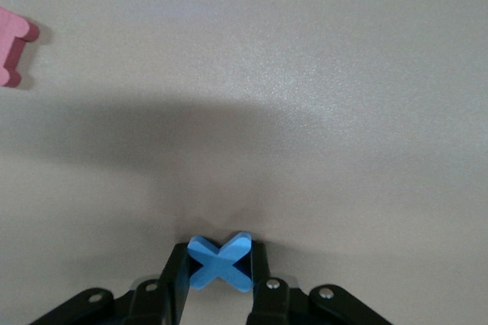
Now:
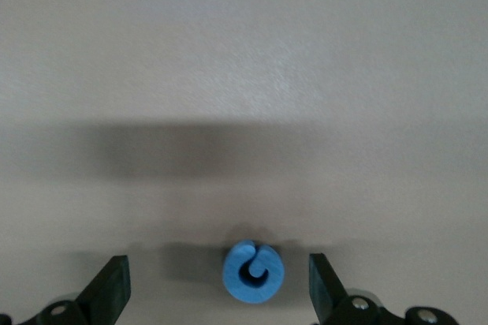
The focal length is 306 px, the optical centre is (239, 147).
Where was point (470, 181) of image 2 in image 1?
out of view
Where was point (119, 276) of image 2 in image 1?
on the gripper
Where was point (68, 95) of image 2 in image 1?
[230, 175]
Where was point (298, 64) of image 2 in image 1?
[455, 178]
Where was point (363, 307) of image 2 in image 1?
on the gripper
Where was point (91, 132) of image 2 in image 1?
[245, 214]
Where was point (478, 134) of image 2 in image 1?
out of view
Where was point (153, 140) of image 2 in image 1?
[304, 230]
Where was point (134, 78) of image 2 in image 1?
[299, 169]
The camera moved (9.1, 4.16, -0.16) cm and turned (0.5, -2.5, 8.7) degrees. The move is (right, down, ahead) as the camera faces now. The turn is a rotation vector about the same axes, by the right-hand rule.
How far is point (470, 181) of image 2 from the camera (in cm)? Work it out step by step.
In image 1: out of view, so can't triangulate
Estimated depth ≈ 16.3 cm
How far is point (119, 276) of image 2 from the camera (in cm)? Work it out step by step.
In image 1: it moves with the camera, so can't triangulate
Estimated depth ≈ 13.6 cm
